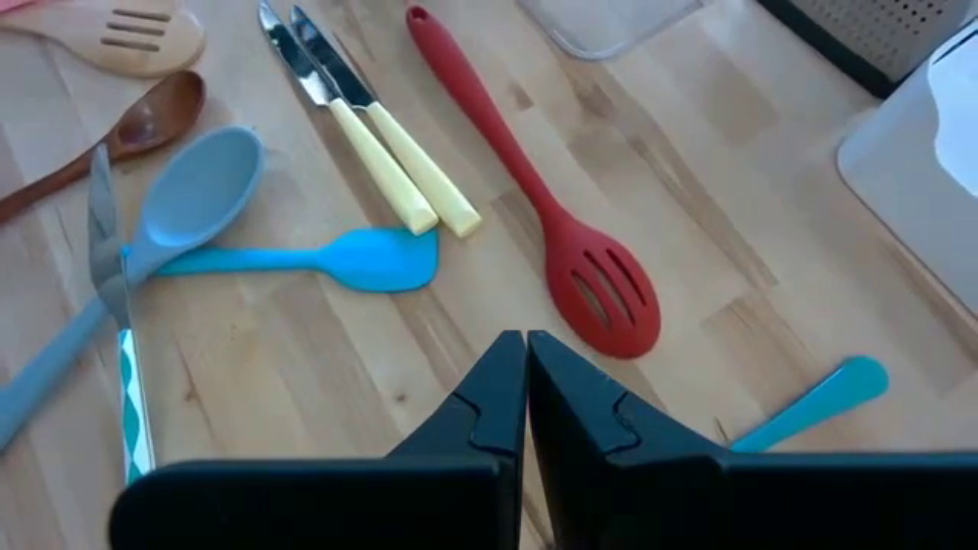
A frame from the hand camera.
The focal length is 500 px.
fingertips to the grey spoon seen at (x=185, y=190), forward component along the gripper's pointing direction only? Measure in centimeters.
19.3 centimeters ahead.

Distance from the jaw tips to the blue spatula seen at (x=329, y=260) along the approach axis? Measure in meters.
That'd be 0.180 meters.

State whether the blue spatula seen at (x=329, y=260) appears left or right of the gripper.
Confirmed: left.

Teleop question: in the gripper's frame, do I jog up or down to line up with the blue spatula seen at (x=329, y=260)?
It's down in the gripper's frame.

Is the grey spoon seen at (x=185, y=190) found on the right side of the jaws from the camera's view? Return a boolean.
false

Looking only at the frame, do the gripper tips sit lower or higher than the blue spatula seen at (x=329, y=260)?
In the frame, the gripper tips appear lower than the blue spatula seen at (x=329, y=260).

